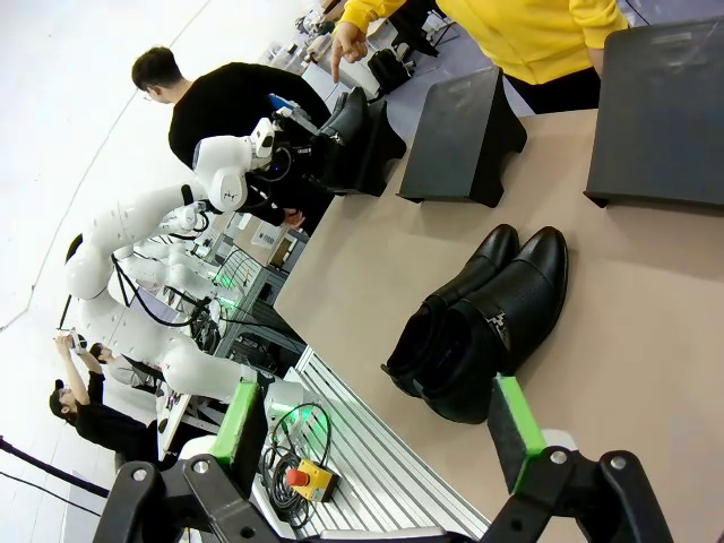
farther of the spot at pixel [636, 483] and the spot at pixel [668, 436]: the spot at pixel [668, 436]
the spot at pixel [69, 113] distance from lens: 3.421 metres
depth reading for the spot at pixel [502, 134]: 0.623 metres
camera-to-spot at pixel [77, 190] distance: 3.797 metres
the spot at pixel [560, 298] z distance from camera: 0.455 metres
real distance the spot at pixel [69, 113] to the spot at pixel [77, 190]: 0.889 metres
